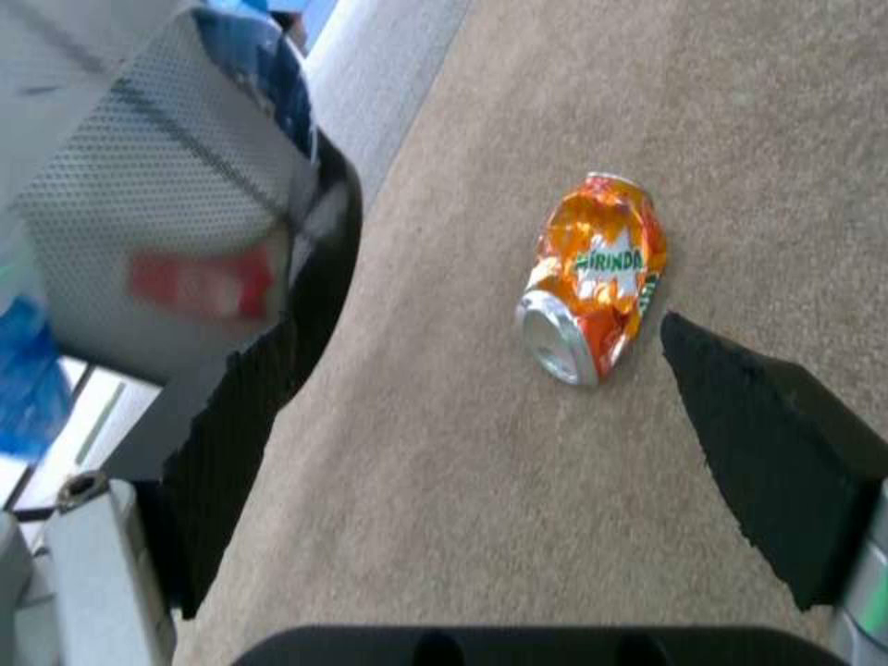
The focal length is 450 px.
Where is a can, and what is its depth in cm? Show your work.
Location: (602, 251)
Endpoints: (536, 255), (649, 302)
Size in the image = sqrt((649 - 536)^2 + (302 - 255)^2) = 122 px
Real size ≈ 8.6 cm
Distance from the camera = focal length * real size / size in the image = 450 * 8.6 / 122 = 31.7 cm
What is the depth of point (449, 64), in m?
0.780
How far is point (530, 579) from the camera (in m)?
0.279
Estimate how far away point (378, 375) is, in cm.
51.3
